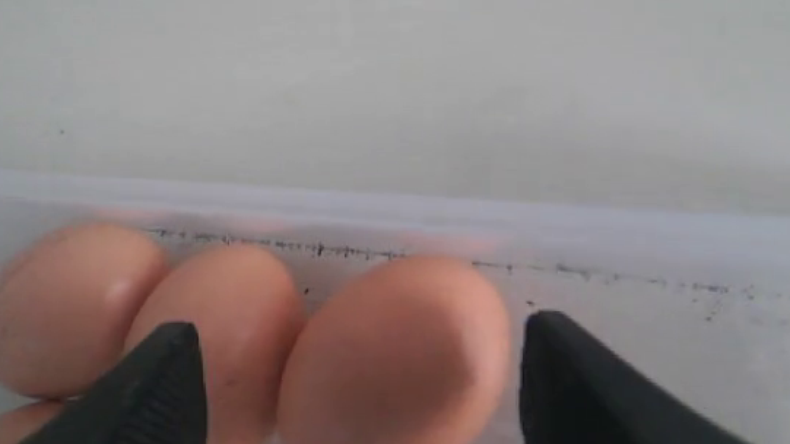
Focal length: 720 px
Tell the distance of the fingers tips to the brown egg at (393, 381). Answer: Around 2.5 centimetres, I'd say.
